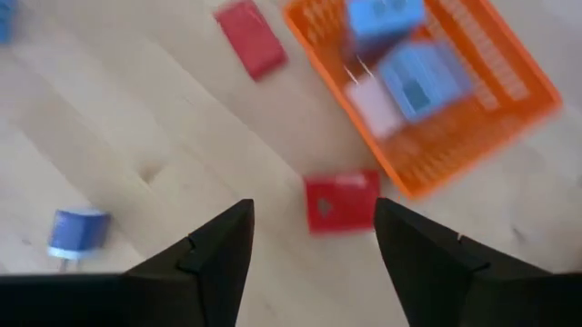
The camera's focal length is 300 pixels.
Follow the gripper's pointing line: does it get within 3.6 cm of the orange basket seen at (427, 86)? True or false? False
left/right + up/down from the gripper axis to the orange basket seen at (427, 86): Right 7.8 cm; up 3.5 cm
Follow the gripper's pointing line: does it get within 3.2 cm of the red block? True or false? False
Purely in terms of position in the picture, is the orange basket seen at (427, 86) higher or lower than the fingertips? Higher
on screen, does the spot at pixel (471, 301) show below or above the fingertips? Below
